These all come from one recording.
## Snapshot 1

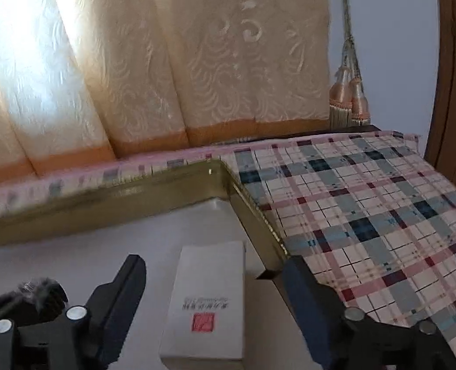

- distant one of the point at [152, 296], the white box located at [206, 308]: The point at [152, 296]
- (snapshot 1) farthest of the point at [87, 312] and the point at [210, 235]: The point at [210, 235]
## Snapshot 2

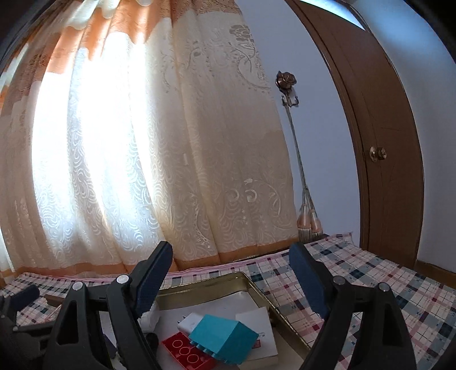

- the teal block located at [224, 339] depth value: 0.114 m
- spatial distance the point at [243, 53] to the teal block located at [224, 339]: 0.519 m
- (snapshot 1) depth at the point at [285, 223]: 0.228 m
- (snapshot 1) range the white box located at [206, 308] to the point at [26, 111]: 0.343 m
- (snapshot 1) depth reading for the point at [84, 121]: 0.310 m
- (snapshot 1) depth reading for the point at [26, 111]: 0.279 m
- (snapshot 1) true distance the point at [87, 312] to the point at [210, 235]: 0.146 m
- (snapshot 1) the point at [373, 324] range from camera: 0.068 m
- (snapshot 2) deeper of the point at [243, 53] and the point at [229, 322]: The point at [243, 53]
